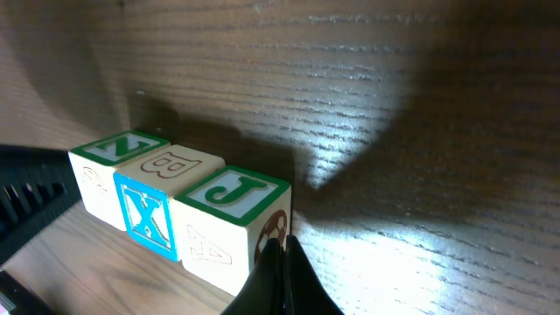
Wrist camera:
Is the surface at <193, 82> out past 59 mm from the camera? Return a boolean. true
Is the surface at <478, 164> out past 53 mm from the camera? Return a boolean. true
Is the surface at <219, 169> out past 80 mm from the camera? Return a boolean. true
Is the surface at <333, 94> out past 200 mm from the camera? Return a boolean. false
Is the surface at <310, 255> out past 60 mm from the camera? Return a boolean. true
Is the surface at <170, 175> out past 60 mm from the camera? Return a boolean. true
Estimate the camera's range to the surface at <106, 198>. 113 mm
